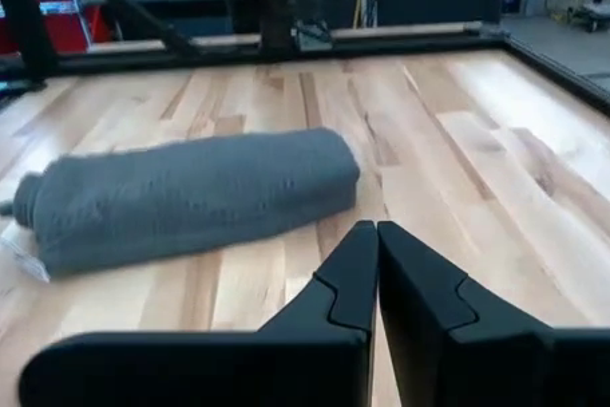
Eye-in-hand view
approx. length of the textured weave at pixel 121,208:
241 mm
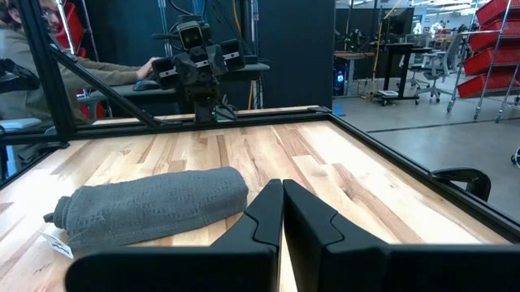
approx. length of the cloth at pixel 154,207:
242 mm
